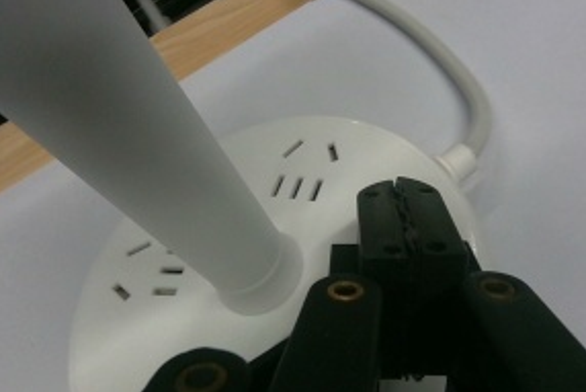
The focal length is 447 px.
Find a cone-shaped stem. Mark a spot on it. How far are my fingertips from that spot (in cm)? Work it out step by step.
Where the fingertips would meet: at (390, 234), depth ≈ 11.4 cm
Cone-shaped stem: at (122, 113), depth ≈ 6.5 cm
Forward = object depth - fingertip depth = 6.5 - 11.4 = -4.9 cm
Right of the fingertips ≈ -4.3 cm
Down from the fingertips ≈ -2.1 cm
Distance = √(forward² + right² + down²) = √((-4.9)² + (-4.3)² + (-2.1)²) = 6.8 cm
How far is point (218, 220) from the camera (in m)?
0.087
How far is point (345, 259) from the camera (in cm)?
9.1
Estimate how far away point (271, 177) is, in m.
0.134
